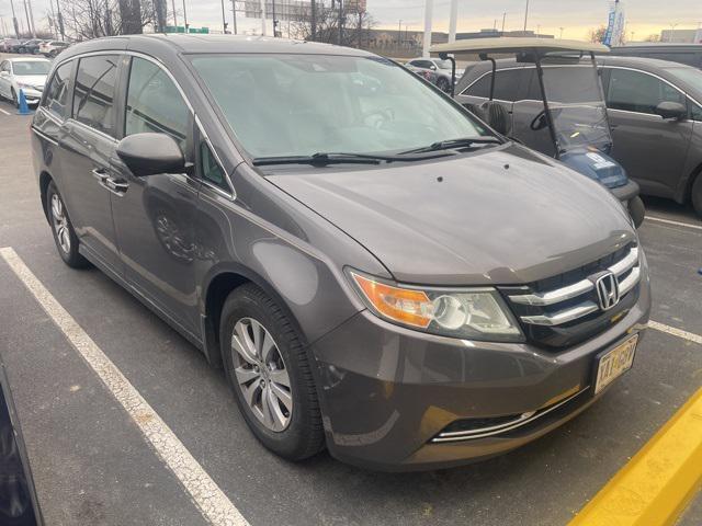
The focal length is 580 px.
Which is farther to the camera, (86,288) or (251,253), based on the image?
(86,288)

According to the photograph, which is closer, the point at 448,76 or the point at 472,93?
the point at 472,93

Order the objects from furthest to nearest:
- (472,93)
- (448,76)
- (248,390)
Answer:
(448,76)
(472,93)
(248,390)

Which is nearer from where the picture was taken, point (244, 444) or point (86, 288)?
point (244, 444)

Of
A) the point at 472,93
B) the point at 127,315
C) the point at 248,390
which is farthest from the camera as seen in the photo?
the point at 472,93

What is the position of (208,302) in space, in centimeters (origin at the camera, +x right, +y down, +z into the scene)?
(-65, 18, 269)

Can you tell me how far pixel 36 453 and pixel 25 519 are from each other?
1.46 meters

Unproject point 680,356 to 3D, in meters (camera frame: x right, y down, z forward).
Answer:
(1.89, 0.54, 3.35)

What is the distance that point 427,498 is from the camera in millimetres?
2289

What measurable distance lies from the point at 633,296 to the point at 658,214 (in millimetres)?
4802

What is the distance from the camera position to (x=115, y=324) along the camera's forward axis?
12.3 feet

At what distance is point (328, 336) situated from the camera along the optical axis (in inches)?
79.1

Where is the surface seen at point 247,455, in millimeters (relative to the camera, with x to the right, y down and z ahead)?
(-451, 838, 2545)

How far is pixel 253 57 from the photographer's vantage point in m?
3.08

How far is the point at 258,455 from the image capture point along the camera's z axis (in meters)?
2.54

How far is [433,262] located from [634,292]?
1031 millimetres

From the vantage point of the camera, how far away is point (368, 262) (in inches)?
78.7

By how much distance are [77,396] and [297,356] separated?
150 cm

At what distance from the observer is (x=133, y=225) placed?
3.25 m

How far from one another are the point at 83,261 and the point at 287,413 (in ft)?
9.69

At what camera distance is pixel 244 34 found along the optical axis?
3.57m

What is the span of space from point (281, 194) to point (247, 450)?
3.75ft

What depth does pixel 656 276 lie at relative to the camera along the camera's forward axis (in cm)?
461
